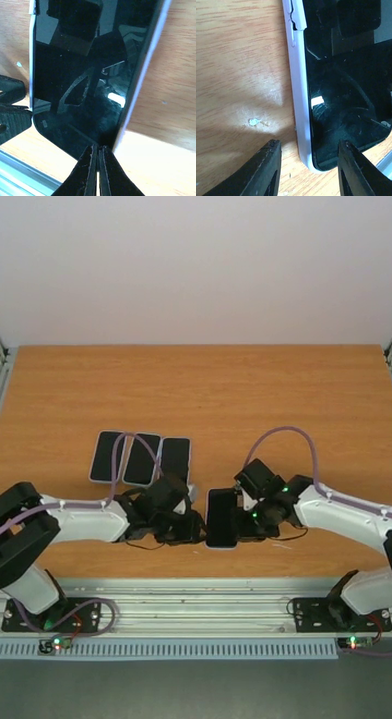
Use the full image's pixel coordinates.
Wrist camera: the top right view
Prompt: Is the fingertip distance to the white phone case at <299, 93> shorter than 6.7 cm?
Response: yep

